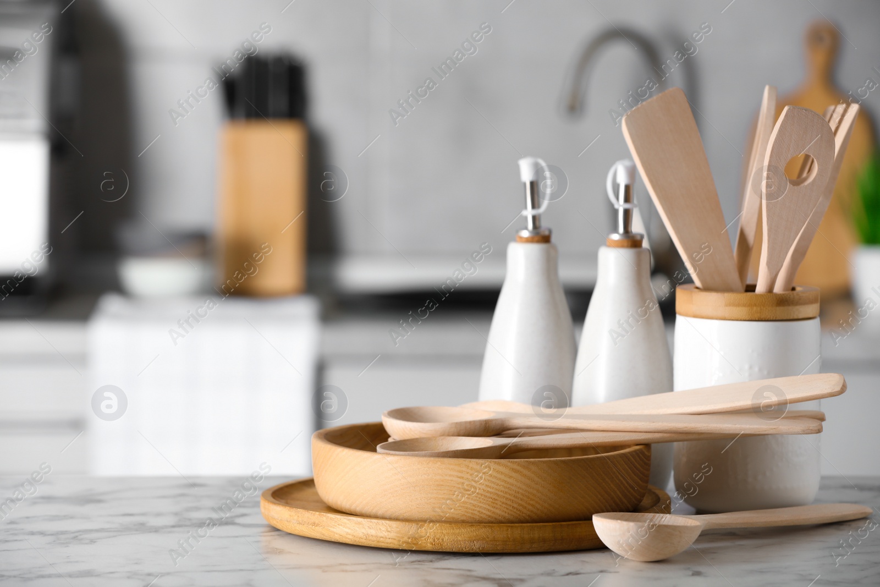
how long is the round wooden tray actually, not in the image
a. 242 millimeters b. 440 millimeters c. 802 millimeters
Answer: a.
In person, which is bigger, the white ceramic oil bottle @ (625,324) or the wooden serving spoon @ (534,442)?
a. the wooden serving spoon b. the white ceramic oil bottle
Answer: a.
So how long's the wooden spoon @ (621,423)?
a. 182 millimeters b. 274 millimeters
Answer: b.
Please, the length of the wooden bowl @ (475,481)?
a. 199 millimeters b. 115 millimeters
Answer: a.
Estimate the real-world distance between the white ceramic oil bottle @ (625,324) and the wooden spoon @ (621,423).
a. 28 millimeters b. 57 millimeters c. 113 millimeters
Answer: c.
